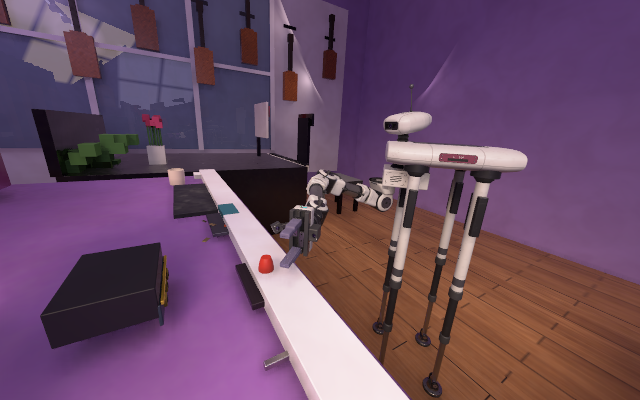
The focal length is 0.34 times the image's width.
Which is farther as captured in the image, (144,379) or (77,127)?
(77,127)

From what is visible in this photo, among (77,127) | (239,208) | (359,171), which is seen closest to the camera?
(239,208)

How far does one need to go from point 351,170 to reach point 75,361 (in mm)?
5753

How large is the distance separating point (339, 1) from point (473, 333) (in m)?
5.707

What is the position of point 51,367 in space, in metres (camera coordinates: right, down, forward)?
(-0.402, 0.251, 0.351)

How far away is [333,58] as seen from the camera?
4.646 m

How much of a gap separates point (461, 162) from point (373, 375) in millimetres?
822

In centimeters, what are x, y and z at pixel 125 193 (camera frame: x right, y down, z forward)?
(-99.0, -3.3, 119.3)

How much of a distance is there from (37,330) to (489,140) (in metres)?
4.228

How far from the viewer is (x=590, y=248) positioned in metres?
2.584

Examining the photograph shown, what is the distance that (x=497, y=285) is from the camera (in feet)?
7.199

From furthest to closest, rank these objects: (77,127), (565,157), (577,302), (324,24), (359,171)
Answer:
1. (359,171)
2. (324,24)
3. (565,157)
4. (77,127)
5. (577,302)

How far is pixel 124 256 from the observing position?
0.466 metres

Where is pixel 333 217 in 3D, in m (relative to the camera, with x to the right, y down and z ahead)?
(0.212, 0.275, 3.689)

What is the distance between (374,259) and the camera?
2.531m

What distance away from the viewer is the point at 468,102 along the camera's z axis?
11.452 ft

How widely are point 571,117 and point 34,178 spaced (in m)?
6.610

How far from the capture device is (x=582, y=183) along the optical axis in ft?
8.479

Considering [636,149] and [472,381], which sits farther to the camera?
[636,149]

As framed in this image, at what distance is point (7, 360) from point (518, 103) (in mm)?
4260

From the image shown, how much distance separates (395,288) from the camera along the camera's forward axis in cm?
113.0

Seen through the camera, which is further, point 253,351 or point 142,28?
point 142,28

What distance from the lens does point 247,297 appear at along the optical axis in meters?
0.498
